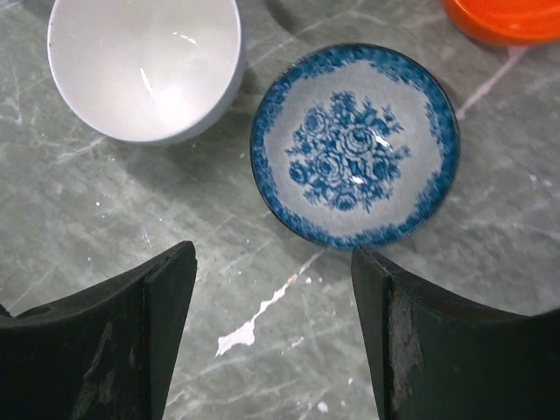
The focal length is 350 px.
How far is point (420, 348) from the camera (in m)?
0.081
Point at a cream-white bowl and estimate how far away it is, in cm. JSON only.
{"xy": [149, 70], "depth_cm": 25.2}
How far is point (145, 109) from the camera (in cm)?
24.3
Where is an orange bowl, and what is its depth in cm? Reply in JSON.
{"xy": [537, 17], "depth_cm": 21.7}
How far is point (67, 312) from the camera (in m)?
0.069
